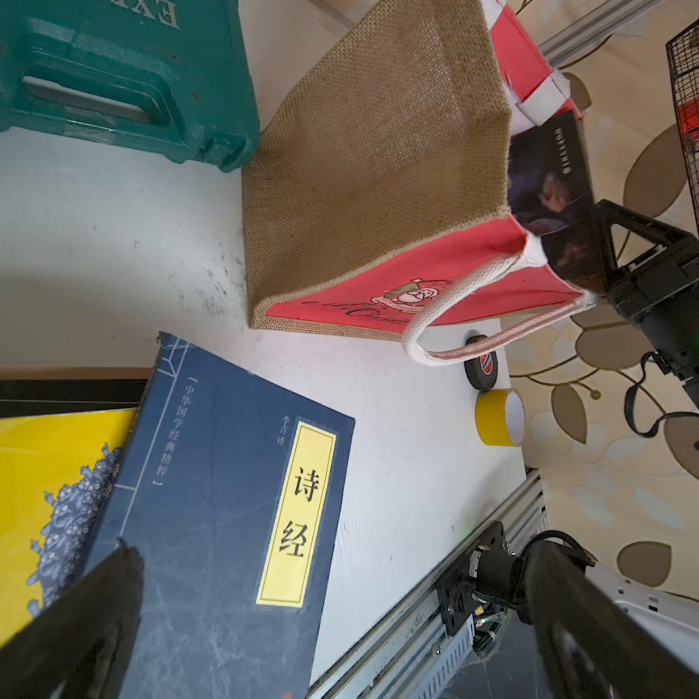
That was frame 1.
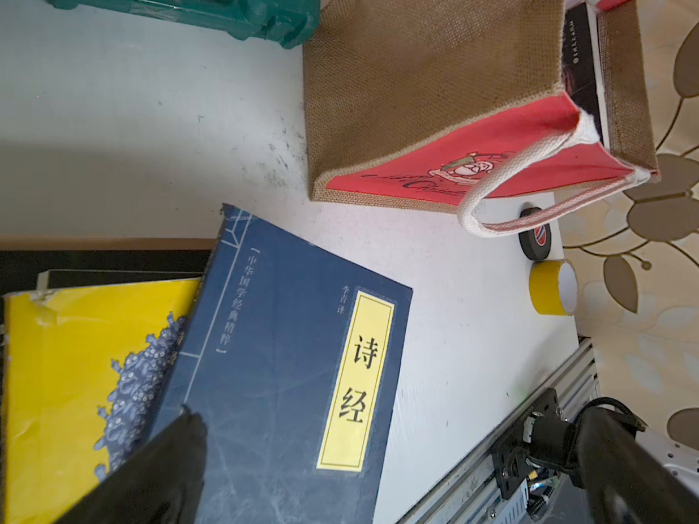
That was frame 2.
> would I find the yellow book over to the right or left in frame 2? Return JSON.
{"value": "left"}
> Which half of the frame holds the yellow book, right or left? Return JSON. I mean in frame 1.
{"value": "left"}
